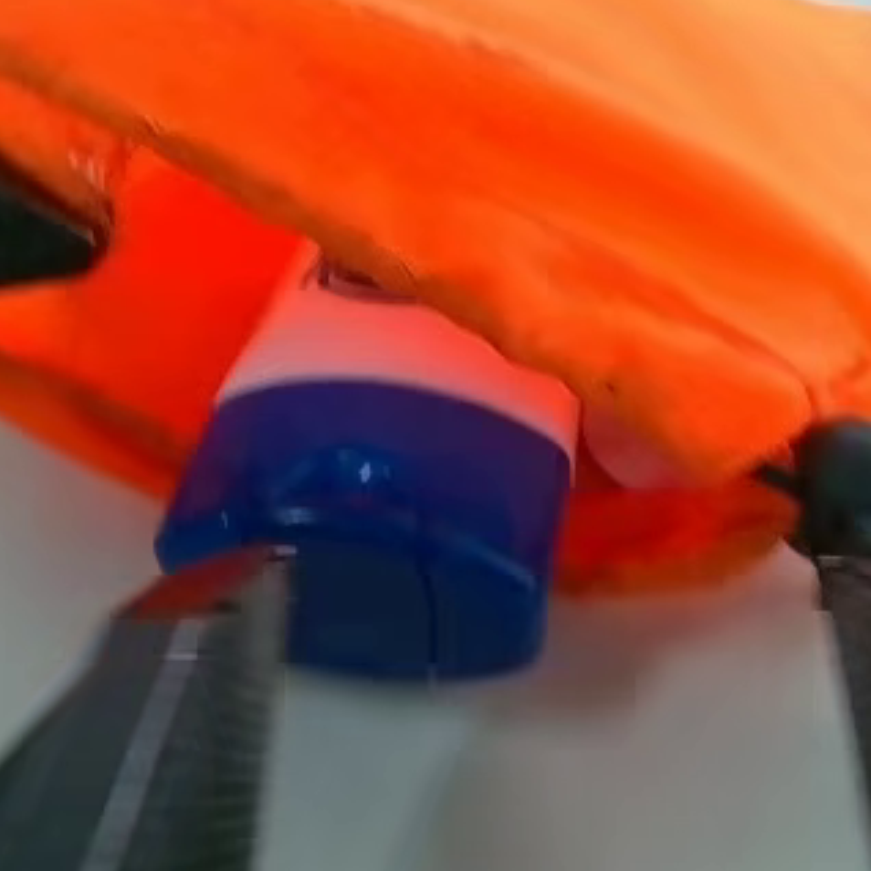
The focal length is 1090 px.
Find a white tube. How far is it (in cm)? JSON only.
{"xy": [373, 510], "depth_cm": 11.9}
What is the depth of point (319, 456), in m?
0.122
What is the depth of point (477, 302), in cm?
10.7
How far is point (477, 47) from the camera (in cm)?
11.0
